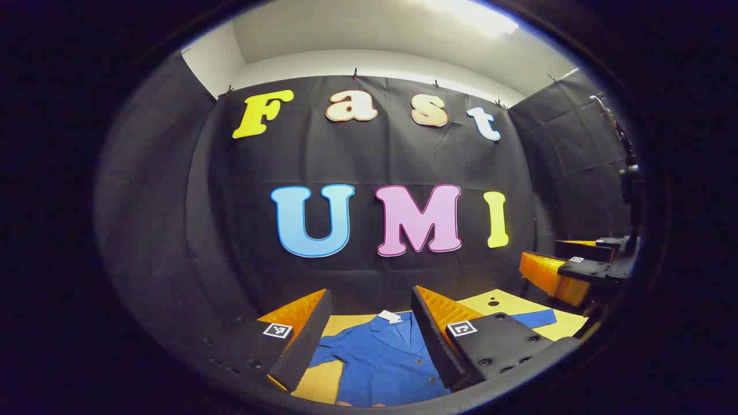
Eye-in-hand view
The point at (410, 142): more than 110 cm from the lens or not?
No.
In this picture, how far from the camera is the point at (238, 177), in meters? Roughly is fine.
0.63 m.
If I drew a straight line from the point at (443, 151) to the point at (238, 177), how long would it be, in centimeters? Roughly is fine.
88 cm.
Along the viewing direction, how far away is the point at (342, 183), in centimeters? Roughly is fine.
66 cm.
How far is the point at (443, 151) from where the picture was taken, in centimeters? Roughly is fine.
69 cm.
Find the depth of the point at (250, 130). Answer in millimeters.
634 mm.
